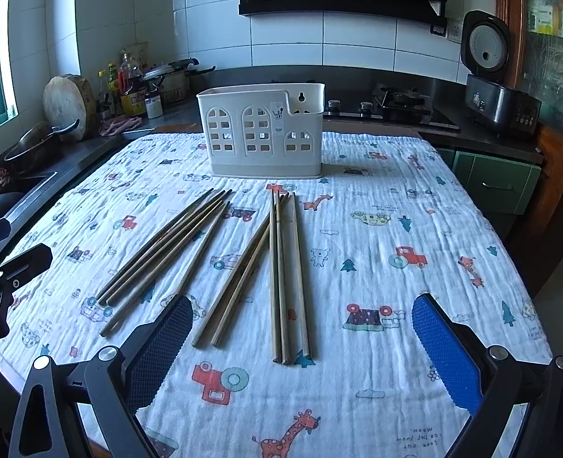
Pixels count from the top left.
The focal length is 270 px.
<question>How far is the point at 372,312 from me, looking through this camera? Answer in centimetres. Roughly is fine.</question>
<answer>about 23 centimeters</answer>
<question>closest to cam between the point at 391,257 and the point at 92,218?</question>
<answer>the point at 391,257</answer>
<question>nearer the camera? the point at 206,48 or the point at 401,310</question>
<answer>the point at 401,310</answer>
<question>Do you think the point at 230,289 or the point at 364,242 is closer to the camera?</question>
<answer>the point at 230,289</answer>
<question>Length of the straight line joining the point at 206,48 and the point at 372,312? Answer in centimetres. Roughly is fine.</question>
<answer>about 134 centimeters</answer>
